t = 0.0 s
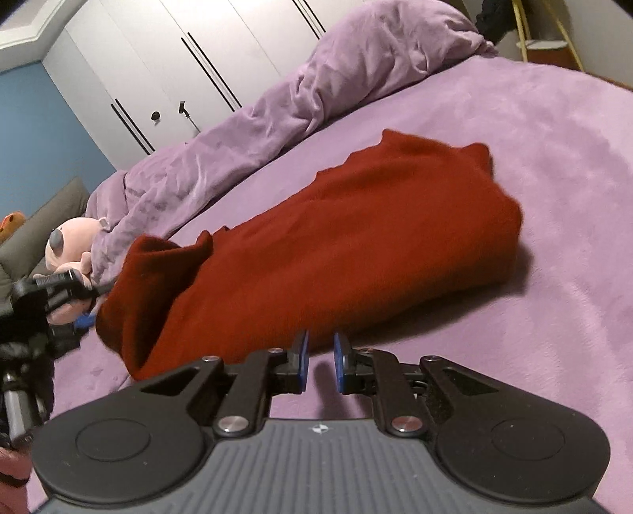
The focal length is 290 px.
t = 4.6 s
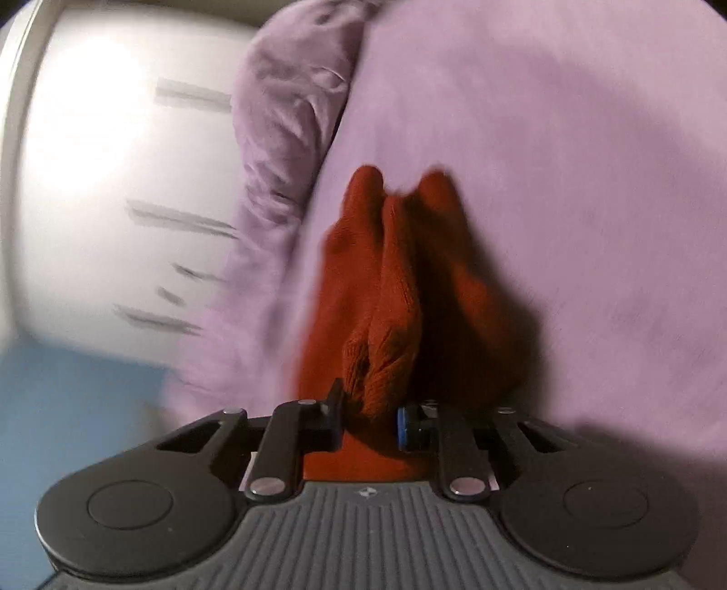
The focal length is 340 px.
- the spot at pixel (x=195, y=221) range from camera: 196.5 centimetres
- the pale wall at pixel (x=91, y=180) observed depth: 155.3 centimetres
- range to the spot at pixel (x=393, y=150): 32.9 centimetres
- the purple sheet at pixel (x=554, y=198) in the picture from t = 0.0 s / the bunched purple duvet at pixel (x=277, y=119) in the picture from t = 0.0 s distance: 60.4 centimetres
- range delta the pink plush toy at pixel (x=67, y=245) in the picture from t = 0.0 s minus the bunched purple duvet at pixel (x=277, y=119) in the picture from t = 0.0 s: 20.1 centimetres
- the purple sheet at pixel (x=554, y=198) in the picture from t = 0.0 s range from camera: 15.8 centimetres
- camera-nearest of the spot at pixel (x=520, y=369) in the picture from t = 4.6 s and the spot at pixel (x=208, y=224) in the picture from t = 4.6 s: the spot at pixel (x=520, y=369) in the picture from t = 4.6 s
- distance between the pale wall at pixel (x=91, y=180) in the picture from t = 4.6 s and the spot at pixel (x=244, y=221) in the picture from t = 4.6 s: 191.5 centimetres
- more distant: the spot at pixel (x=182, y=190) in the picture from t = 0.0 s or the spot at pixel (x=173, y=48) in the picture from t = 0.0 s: the spot at pixel (x=173, y=48) in the picture from t = 0.0 s
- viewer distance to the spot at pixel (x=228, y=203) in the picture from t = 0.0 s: 58.8 centimetres
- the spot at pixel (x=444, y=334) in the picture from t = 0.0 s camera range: 14.5 centimetres
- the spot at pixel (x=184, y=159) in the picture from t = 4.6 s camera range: 174.8 centimetres
